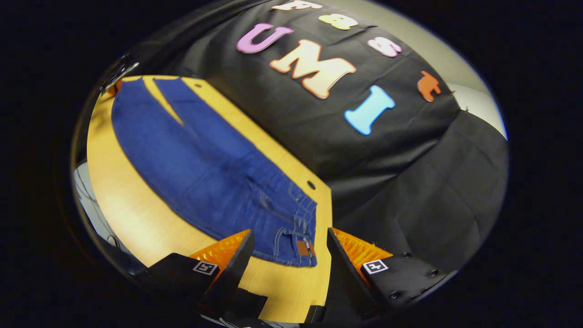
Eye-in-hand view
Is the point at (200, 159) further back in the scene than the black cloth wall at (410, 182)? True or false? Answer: false
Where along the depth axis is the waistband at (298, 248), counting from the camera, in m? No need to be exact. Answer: 0.28 meters
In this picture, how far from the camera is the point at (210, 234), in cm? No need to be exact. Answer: 20 centimeters
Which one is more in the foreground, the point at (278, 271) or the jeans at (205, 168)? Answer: the point at (278, 271)
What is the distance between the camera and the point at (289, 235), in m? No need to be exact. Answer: 0.31 meters
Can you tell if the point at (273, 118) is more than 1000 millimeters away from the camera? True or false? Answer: false
